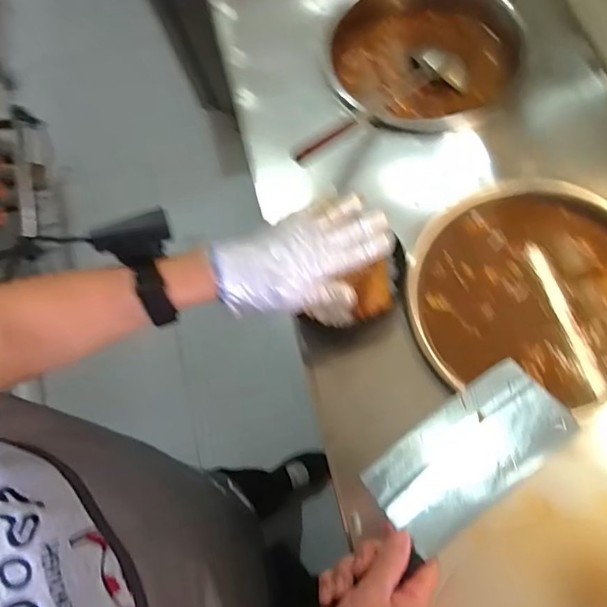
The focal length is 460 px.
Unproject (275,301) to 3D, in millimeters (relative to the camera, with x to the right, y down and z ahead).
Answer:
(-25, -2, 478)

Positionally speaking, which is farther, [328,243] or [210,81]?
[210,81]

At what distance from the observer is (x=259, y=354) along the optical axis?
1.244m

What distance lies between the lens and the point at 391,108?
776 millimetres

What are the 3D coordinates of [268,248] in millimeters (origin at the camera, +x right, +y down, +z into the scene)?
(-32, -57, 492)

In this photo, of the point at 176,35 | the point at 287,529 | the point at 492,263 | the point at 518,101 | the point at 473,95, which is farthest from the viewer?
the point at 176,35

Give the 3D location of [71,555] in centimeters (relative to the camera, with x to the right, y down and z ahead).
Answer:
(-11.4, 12.8, 25.1)

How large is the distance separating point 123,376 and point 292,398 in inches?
16.29

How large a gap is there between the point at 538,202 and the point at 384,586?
0.550 metres

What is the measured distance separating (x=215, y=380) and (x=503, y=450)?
91.5 centimetres

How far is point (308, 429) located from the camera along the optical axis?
4.201 feet

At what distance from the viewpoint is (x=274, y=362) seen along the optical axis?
125.0cm

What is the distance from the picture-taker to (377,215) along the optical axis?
0.523m

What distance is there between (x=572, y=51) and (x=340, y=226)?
74.3 cm

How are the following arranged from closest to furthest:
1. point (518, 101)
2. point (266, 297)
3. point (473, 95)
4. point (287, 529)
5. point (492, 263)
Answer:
point (266, 297)
point (492, 263)
point (518, 101)
point (473, 95)
point (287, 529)

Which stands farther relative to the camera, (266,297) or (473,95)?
(473,95)

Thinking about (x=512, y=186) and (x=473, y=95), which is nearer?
(x=512, y=186)

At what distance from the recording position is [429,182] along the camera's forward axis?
773mm

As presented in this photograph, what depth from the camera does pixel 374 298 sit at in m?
0.564

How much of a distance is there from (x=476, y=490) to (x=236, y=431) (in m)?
0.898

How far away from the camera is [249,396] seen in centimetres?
123.3

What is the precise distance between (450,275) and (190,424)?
31.90 inches

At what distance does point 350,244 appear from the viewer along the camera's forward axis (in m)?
0.508
